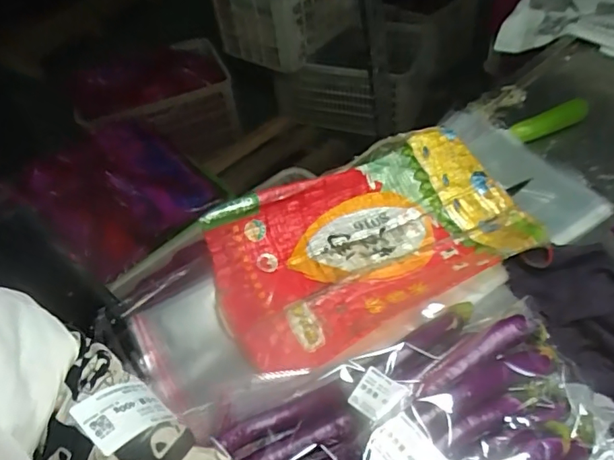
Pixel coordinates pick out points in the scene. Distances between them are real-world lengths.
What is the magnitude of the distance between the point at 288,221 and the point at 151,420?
13.35 inches

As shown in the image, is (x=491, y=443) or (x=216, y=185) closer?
(x=491, y=443)

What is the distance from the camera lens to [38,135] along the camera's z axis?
1138mm

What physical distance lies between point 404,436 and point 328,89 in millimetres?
1643

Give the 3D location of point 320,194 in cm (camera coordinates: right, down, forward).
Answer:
(1.6, -4.4, 63.4)

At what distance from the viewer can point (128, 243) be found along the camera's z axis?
1.228 m

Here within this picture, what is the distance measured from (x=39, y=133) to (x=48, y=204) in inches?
7.82

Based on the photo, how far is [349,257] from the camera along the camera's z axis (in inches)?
23.75

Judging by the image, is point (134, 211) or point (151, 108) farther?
point (151, 108)

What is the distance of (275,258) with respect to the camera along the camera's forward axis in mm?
606

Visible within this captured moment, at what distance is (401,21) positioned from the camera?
2.020 meters

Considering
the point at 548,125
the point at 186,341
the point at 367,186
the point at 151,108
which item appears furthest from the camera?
the point at 151,108

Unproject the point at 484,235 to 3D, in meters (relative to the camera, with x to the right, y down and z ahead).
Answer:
(0.217, 0.007, 0.621)

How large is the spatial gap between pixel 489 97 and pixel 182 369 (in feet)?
2.056

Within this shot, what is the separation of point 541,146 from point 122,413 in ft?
2.196

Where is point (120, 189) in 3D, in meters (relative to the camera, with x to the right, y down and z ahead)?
(-0.475, -0.102, 1.294)

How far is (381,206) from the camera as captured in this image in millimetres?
653

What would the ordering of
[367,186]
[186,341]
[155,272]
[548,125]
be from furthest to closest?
1. [155,272]
2. [548,125]
3. [367,186]
4. [186,341]

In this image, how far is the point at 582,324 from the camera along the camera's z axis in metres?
0.534

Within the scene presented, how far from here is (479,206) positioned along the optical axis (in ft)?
2.114

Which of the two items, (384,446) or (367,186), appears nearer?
(384,446)

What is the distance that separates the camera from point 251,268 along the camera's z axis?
601 millimetres

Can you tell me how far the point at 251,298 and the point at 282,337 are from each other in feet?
0.209
